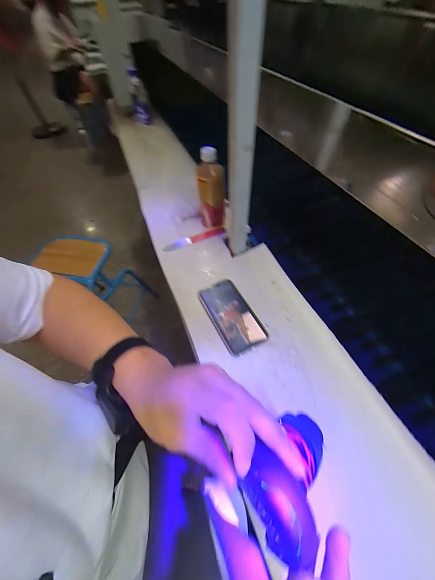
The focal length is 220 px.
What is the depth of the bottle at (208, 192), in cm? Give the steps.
Edge pixels: (210, 146), (209, 228)
Actual span across the line of sight ≈ 20.6 cm
Span in the image = √((210 - 209)² + (228 - 146)²) = 82 px
Distance = focal length · actual span / span in the image = 220 · 20.6 / 82 = 55.3 cm
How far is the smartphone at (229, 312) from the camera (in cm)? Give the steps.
Edge pixels: (214, 284), (251, 348)
Actual span across the line of sight ≈ 15.1 cm
Span in the image = √((251 - 214)² + (348 - 284)²) = 74 px
Distance = focal length · actual span / span in the image = 220 · 15.1 / 74 = 44.9 cm
